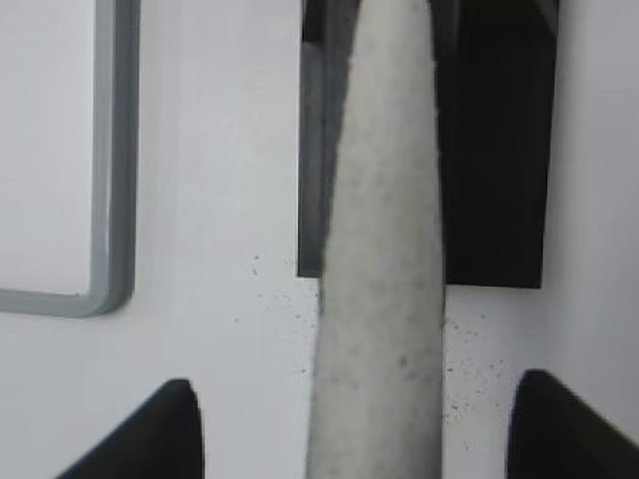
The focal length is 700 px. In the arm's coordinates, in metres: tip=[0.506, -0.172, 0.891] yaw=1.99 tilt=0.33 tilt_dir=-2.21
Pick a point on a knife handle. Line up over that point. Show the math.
Knife handle: at (376, 342)
Going straight down, the gripper lands at: (356, 433)
Offset right in the image ≈ 0.008 m
Offset up in the image ≈ 0.023 m
Image right, in the arm's axes = (cos(yaw), sin(yaw)) = (cos(1.99), sin(1.99)) = (-0.407, 0.913)
Image up, in the arm's axes = (-sin(yaw), cos(yaw)) = (-0.913, -0.407)
Move = offset right × image right + offset up × image up = 0.008 × (-0.407, 0.913) + 0.023 × (-0.913, -0.407) = (-0.024, -0.002) m
New position = tip + move = (0.506, -0.172) + (-0.024, -0.002) = (0.482, -0.174) m
Distance to move = √((-0.024)² + (-0.002)²) = 0.024 m
Lined up before moving (within 0.02 m)? 0.024 ≥ 0.02, so no
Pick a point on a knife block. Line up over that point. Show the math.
Knife block: at (499, 128)
Going straight down, the gripper lands at: (356, 433)
Offset right in the image ≈ 0.029 m
Offset up in the image ≈ 0.059 m
Image right, in the arm's axes = (cos(yaw), sin(yaw)) = (cos(1.99), sin(1.99)) = (-0.407, 0.913)
Image up, in the arm's axes = (-sin(yaw), cos(yaw)) = (-0.913, -0.407)
Move = offset right × image right + offset up × image up = 0.029 × (-0.407, 0.913) + 0.059 × (-0.913, -0.407) = (-0.066, 0.002) m
New position = tip + move = (0.506, -0.172) + (-0.066, 0.002) = (0.440, -0.170) m
Distance to move = √((-0.066)² + 0.002²) = 0.066 m
Lined up before moving (within 0.02 m)? 0.066 ≥ 0.02, so no
